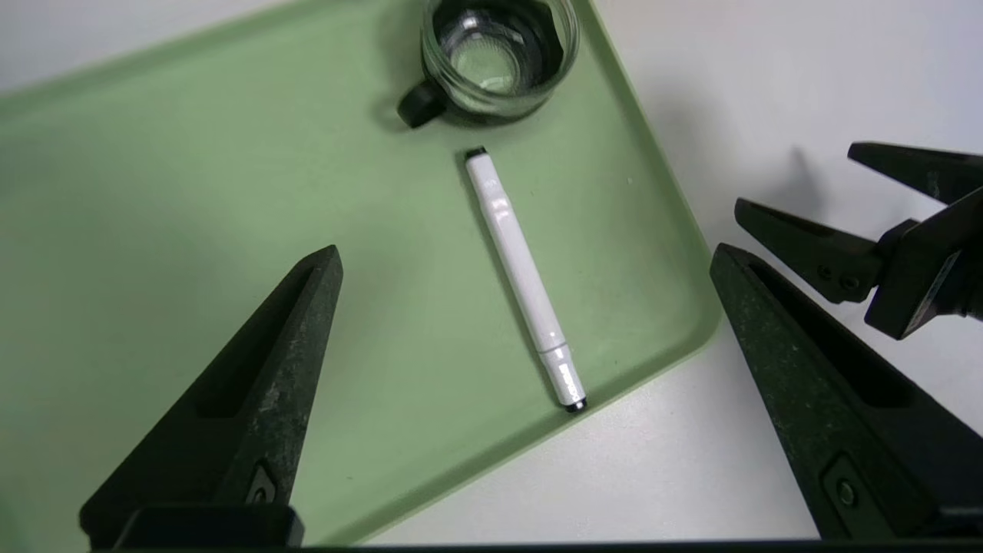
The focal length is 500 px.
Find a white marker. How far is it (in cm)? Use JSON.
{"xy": [522, 277], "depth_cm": 27.4}
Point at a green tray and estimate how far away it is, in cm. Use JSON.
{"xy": [154, 193], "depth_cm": 25.5}
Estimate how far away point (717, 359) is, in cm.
30.5
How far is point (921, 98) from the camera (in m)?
0.350
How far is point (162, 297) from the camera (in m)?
0.252
